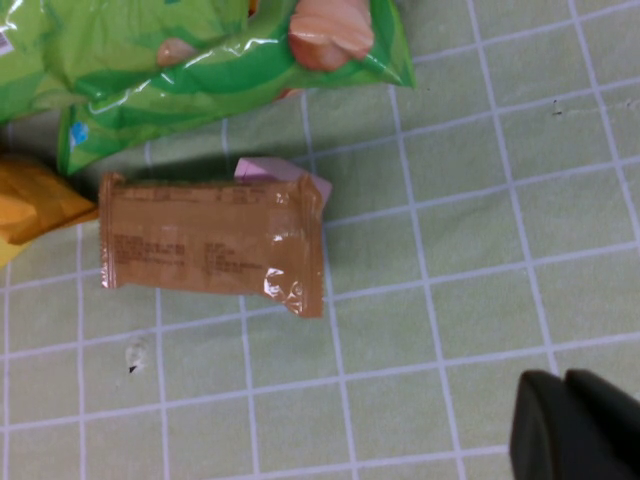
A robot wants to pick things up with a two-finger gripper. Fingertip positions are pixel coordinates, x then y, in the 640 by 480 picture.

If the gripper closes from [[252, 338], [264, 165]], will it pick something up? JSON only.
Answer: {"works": true}

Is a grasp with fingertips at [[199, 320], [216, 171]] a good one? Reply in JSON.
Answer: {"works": true}

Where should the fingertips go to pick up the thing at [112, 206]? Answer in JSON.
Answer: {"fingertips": [[190, 315], [225, 176]]}

